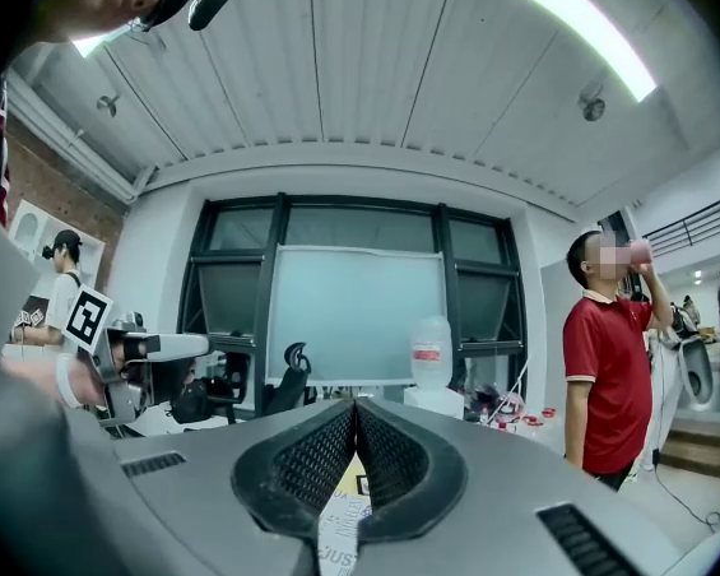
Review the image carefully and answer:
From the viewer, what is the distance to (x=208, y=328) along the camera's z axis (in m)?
1.605

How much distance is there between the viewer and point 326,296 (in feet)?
5.551

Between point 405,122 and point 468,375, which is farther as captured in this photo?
point 468,375

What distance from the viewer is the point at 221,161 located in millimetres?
1493

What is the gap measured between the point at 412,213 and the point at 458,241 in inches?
23.97

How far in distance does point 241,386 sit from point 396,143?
8.669 ft

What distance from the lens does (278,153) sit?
5.042 ft

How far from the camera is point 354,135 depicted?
1.507 meters

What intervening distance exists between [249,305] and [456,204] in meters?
2.372

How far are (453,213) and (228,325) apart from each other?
2.627m

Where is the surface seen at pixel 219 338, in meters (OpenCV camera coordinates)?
(-1.239, 0.429, 1.453)

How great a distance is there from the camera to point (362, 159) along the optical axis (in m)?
1.598

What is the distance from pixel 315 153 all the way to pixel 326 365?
1.892 metres

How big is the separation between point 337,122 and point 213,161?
1.279 metres

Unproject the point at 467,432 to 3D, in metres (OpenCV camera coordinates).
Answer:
(0.046, 0.061, 0.064)

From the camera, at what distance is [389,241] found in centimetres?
196.3

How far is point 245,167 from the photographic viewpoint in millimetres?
1517

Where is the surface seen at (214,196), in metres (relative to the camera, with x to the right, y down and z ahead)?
(-1.571, -1.013, 1.722)

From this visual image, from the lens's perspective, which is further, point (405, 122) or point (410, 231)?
point (410, 231)

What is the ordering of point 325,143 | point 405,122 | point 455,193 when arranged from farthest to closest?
point 455,193 > point 325,143 > point 405,122

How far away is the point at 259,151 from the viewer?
152.1 cm

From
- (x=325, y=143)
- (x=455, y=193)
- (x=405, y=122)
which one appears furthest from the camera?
(x=455, y=193)

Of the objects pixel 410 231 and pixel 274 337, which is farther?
pixel 410 231
